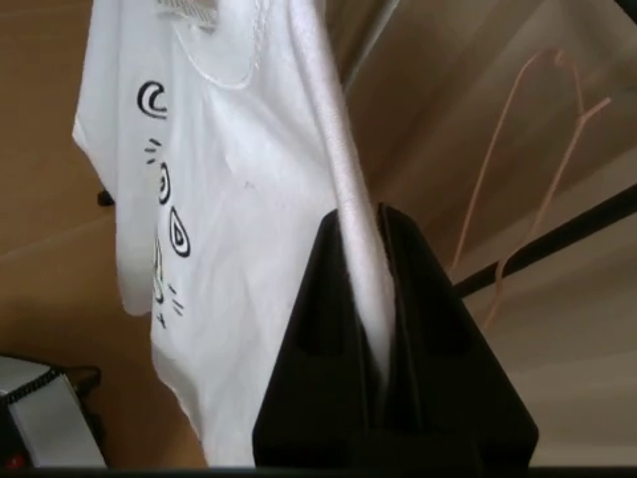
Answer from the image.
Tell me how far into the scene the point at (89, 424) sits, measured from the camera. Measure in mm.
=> 877 mm, roughly.
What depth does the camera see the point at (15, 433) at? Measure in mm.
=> About 831 mm from the camera.
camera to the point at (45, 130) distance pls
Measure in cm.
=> I'd estimate 124.2 cm.
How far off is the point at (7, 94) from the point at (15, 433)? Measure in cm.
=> Straight line: 94.3 cm.
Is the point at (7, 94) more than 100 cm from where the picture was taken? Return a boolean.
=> true
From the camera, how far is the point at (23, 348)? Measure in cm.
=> Roughly 102.3 cm.
